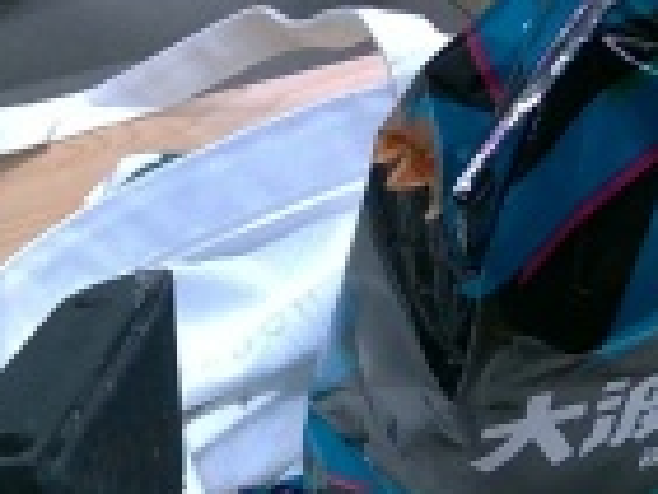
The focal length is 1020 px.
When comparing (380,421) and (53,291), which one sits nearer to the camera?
(380,421)

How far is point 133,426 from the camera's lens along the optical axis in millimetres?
87

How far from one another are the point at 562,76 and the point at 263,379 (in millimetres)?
177

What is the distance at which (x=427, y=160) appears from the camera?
18.7 cm

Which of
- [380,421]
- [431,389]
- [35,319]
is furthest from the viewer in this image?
[35,319]

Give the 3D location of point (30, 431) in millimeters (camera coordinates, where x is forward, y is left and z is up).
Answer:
(72, 21, -13)

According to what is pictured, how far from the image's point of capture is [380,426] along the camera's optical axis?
0.720 ft

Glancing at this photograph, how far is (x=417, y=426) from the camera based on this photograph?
201 millimetres

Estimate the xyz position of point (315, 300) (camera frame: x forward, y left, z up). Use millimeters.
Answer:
(312, 4, -17)

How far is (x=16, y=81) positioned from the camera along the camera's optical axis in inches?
65.04

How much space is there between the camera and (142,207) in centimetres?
30.9

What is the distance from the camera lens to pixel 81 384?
79 millimetres

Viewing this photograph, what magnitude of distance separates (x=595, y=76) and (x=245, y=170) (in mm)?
185

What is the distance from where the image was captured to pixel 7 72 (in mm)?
1677

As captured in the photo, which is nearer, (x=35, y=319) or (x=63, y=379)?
(x=63, y=379)

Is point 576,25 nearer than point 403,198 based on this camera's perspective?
Yes

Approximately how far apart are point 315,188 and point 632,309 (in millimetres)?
176

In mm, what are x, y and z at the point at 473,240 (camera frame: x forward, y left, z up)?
(159, -23, 1)

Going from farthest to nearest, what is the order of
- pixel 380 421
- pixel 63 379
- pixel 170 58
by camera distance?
pixel 170 58
pixel 380 421
pixel 63 379

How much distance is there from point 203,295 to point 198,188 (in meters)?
0.033

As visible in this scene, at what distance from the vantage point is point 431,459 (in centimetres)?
20.4

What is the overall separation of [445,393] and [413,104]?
0.056 metres

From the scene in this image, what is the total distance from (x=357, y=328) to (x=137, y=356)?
136mm
